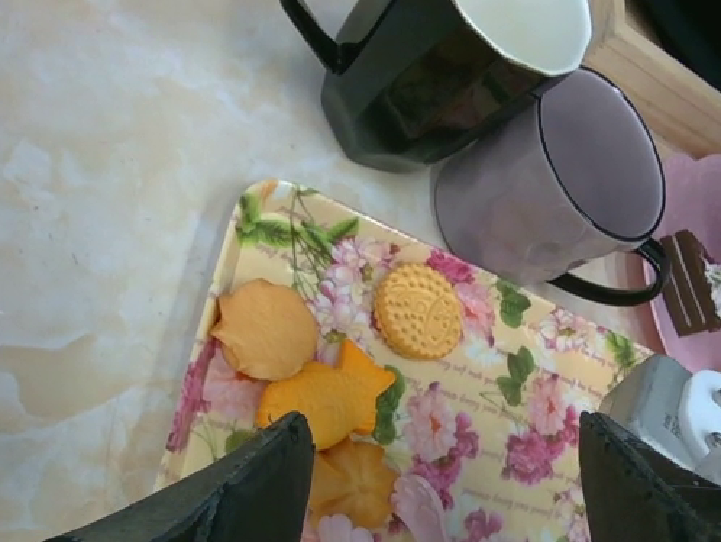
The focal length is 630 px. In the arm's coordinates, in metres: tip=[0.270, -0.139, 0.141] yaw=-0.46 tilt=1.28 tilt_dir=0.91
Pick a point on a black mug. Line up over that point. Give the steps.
Black mug: pixel (440, 65)
Going straight down, the gripper lands at: (260, 486)
Offset right in the picture ≈ 0.022 m
Offset up in the picture ≈ 0.151 m
Picture right, in the arm's axes = (cos(yaw), sin(yaw)) = (cos(-0.46), sin(-0.46)) = (0.896, -0.444)
Picture up, in the arm's axes = (-sin(yaw), cos(yaw)) = (0.444, 0.896)
Move = offset right * picture right + offset up * picture up = 0.022 * (0.896, -0.444) + 0.151 * (0.444, 0.896) = (0.087, 0.126) m
New position = tip + move = (0.270, -0.139) + (0.087, 0.126) = (0.357, -0.013) m
Length of the move = sqrt(0.087^2 + 0.126^2) = 0.153 m
Lined up before moving (within 0.02 m)? 0.153 >= 0.02, so no
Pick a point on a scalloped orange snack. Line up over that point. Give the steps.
Scalloped orange snack: pixel (355, 477)
Going straight down, the gripper lands at: (260, 486)
Offset right in the picture ≈ 0.034 m
Offset up in the picture ≈ 0.004 m
Picture right, in the arm's axes = (cos(yaw), sin(yaw)) = (cos(-0.46), sin(-0.46)) = (0.896, -0.444)
Picture up, in the arm's axes = (-sin(yaw), cos(yaw)) = (0.444, 0.896)
Move = offset right * picture right + offset up * picture up = 0.034 * (0.896, -0.444) + 0.004 * (0.444, 0.896) = (0.032, -0.012) m
New position = tip + move = (0.270, -0.139) + (0.032, -0.012) = (0.302, -0.151) m
Length of the move = sqrt(0.032^2 + (-0.012)^2) = 0.034 m
Lined up before moving (within 0.02 m)? 0.034 >= 0.02, so no
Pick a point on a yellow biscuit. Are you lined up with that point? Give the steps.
Yellow biscuit: pixel (419, 319)
Going straight down, the gripper lands at: (260, 486)
Offset right in the picture ≈ 0.062 m
Offset up in the picture ≈ 0.081 m
Picture right, in the arm's axes = (cos(yaw), sin(yaw)) = (cos(-0.46), sin(-0.46)) = (0.896, -0.444)
Picture up, in the arm's axes = (-sin(yaw), cos(yaw)) = (0.444, 0.896)
Move = offset right * picture right + offset up * picture up = 0.062 * (0.896, -0.444) + 0.081 * (0.444, 0.896) = (0.092, 0.045) m
New position = tip + move = (0.270, -0.139) + (0.092, 0.045) = (0.362, -0.094) m
Length of the move = sqrt(0.092^2 + 0.045^2) = 0.102 m
Lined up (within 0.02 m)? 0.102 >= 0.02, so no
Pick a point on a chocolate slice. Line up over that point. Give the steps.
Chocolate slice: pixel (701, 293)
Going straight down, the gripper lands at: (260, 486)
Offset right in the picture ≈ 0.274 m
Offset up in the picture ≈ 0.146 m
Picture right, in the arm's axes = (cos(yaw), sin(yaw)) = (cos(-0.46), sin(-0.46)) = (0.896, -0.444)
Picture up, in the arm's axes = (-sin(yaw), cos(yaw)) = (0.444, 0.896)
Move = offset right * picture right + offset up * picture up = 0.274 * (0.896, -0.444) + 0.146 * (0.444, 0.896) = (0.310, 0.009) m
New position = tip + move = (0.270, -0.139) + (0.310, 0.009) = (0.580, -0.130) m
Length of the move = sqrt(0.310^2 + 0.009^2) = 0.310 m
Lined up before moving (within 0.02 m)? 0.310 >= 0.02, so no
